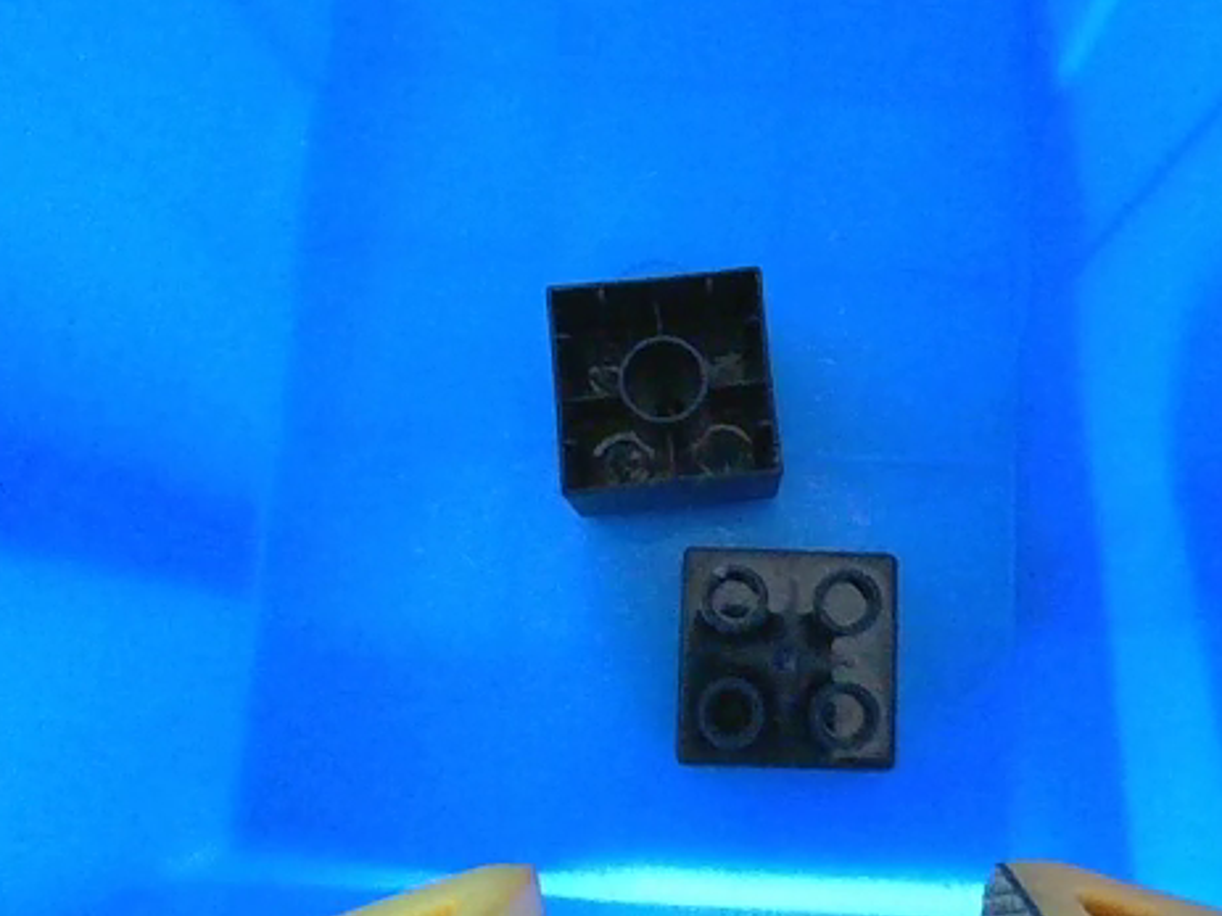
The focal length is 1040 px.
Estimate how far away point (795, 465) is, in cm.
17.2
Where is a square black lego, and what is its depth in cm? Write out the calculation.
Position in the image: (790, 632)
Edge pixels: (682, 655), (896, 663)
Size in the image = √((896 − 682)² + (663 − 655)²) = 214 px
Physical size ≈ 3.1 cm
Depth = focal length × physical size ÷ size in the image = 1040 × 3.1 ÷ 214 = 15.1 cm
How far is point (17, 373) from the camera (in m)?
0.12
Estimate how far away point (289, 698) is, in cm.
16.4
